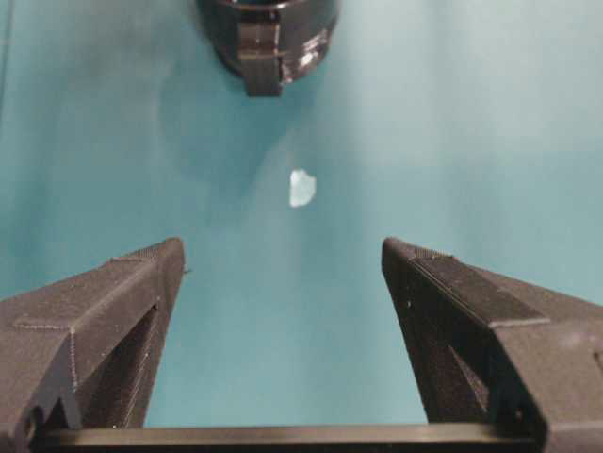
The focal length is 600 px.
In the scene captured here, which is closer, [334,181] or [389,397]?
[389,397]

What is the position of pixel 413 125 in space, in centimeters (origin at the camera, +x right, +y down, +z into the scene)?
(6.1, -4.9, 29.9)

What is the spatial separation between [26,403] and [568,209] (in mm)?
264

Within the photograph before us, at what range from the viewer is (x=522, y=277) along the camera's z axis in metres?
0.274

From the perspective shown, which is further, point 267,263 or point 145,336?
point 267,263

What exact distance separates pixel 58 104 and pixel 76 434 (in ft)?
0.827

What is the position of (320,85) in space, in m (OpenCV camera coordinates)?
(0.016, -0.070, 0.308)

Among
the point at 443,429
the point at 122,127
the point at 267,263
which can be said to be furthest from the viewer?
the point at 122,127

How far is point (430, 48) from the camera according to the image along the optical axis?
0.312m

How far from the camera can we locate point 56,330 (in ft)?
0.311

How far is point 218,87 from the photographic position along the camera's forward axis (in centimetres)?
31.0

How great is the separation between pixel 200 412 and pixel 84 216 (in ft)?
0.358

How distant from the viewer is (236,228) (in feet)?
0.938

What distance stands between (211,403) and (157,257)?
5.50 inches

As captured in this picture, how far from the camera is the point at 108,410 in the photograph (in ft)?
0.407

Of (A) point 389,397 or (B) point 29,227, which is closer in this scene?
(A) point 389,397

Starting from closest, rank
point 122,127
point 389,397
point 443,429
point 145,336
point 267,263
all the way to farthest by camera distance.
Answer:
point 443,429, point 145,336, point 389,397, point 267,263, point 122,127

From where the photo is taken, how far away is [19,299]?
0.109m

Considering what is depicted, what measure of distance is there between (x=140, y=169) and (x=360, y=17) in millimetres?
141

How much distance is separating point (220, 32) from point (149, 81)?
5.5 cm

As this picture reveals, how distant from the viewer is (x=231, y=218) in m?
0.288

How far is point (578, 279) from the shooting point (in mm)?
272

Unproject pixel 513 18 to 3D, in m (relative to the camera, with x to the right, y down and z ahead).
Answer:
(0.118, -0.108, 0.316)
